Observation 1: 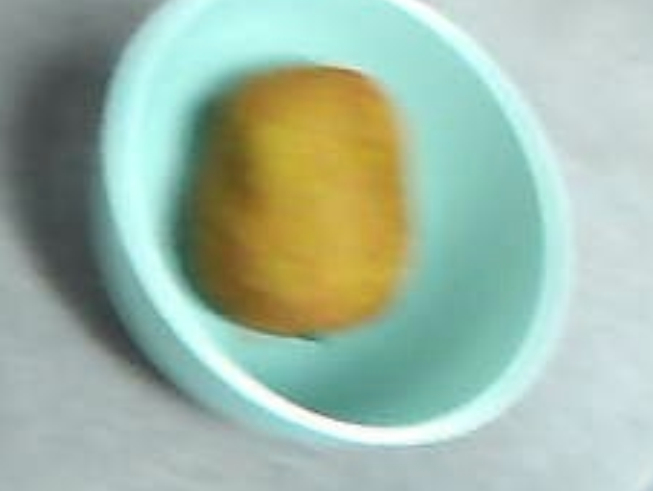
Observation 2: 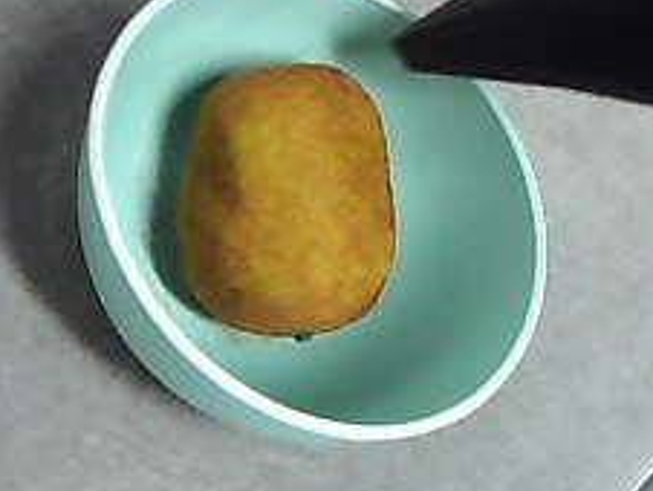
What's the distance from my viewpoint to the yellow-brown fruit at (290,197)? Around 316 mm.
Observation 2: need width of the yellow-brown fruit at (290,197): Around 54 mm.
